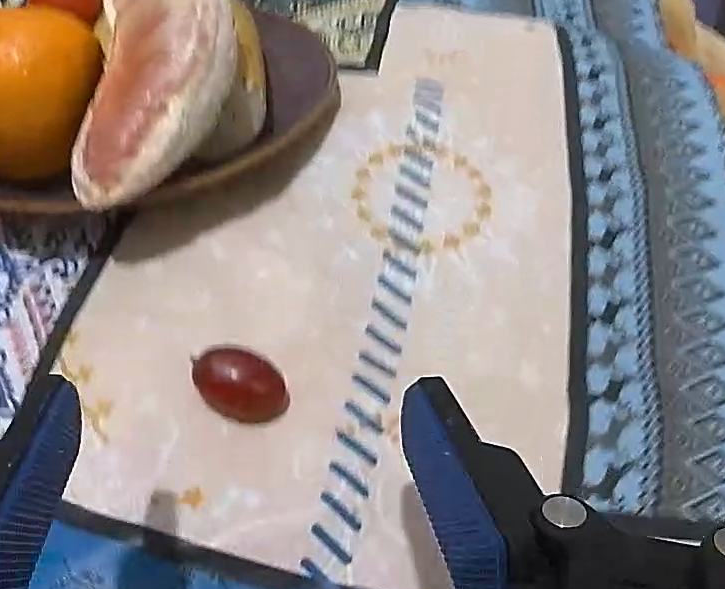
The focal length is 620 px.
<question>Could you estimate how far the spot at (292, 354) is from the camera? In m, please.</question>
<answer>Estimated at 0.195 metres.</answer>
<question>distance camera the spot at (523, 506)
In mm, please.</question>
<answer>84 millimetres from the camera.</answer>
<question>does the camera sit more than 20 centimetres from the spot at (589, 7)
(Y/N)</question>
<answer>Y</answer>
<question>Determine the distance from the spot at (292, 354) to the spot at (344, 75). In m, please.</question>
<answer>About 0.145 metres apart.</answer>
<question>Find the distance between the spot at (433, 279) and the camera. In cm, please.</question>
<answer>Around 21.4 centimetres.</answer>
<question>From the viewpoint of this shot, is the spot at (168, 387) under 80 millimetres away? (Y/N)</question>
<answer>N</answer>
